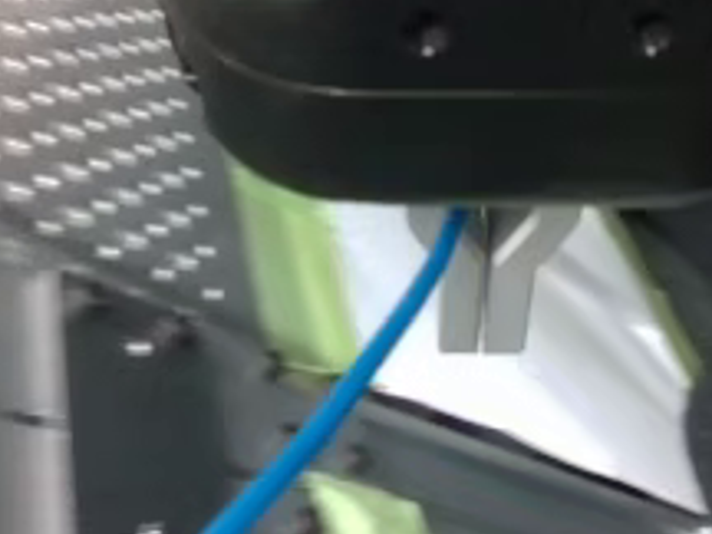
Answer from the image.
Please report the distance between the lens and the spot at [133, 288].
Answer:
approx. 31.4 cm
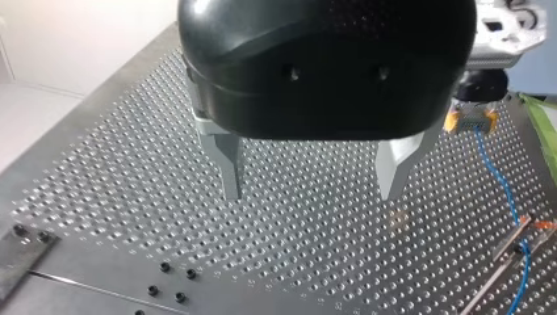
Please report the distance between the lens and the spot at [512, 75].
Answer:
approx. 94.0 cm
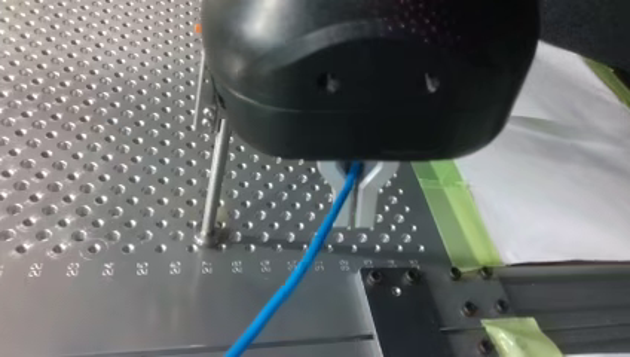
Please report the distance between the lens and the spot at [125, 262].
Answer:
approx. 29.0 cm
